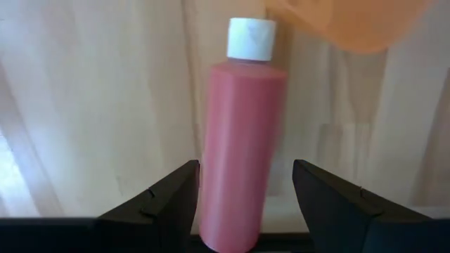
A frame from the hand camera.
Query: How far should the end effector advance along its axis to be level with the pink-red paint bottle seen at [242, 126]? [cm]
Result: 3.3 centimetres more.
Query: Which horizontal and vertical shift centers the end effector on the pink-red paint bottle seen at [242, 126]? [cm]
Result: Slide 0.1 centimetres left and 0.9 centimetres up.
